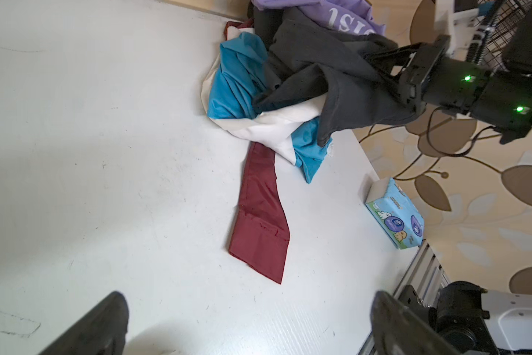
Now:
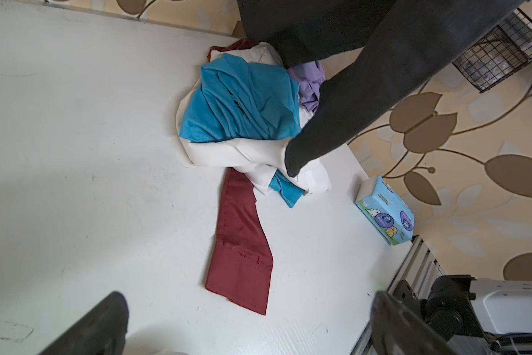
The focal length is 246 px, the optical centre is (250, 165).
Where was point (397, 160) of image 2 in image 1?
[410, 163]
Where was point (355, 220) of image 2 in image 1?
[365, 222]
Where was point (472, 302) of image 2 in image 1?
[486, 322]
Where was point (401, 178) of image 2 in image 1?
[412, 181]
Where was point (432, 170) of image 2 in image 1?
[445, 175]
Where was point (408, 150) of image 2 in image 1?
[422, 153]
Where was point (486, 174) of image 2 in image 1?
[502, 184]
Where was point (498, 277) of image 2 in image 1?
[505, 289]
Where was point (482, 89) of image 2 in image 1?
hidden
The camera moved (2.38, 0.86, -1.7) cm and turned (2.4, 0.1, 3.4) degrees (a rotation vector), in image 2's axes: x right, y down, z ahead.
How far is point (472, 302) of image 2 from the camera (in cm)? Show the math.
Match in image 1: (486, 322)
Lens distortion: small, but non-square pixels can throw off triangulation
Depth ≈ 35.9 cm
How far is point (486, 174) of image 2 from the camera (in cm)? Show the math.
Match in image 1: (502, 184)
Lens distortion: small
Without the rotation = (502, 184) rotated by (-2.4, -0.1, -3.4) degrees = (503, 179)
Parallax in x = 503 − 486 = 17 px
Pixels from centre = 503 − 250 = 253 px
Depth = (focal length × move right − pixels from centre × move ahead) ÷ parallax = (246 × 2.38 − 253 × (-1.7)) ÷ 17 = (585.48 − (-430.1)) ÷ 17 = 1015.58 ÷ 17 = 59.7 cm
